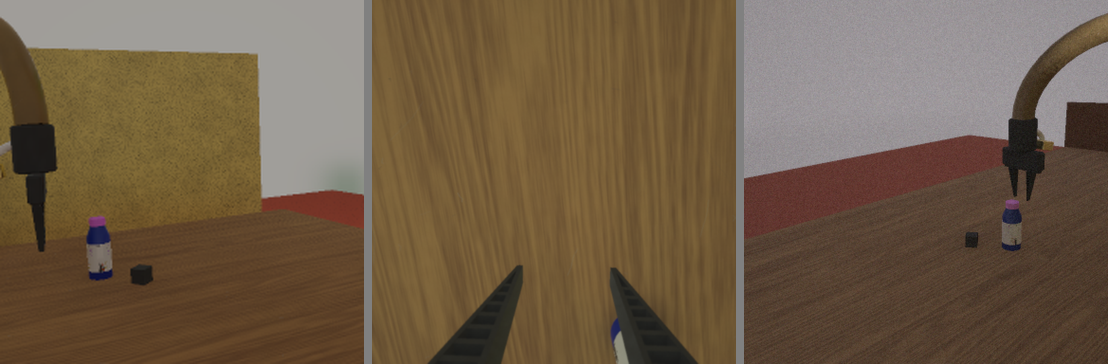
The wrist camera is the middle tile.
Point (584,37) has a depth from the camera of 18.5 centimetres.
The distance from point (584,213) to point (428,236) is 12.7 centimetres.
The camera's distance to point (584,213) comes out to 20.8 centimetres.
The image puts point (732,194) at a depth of 20.0 centimetres.
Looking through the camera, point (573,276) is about 21.8 centimetres away.
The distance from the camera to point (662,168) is 19.9 centimetres.
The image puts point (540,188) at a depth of 20.6 centimetres.
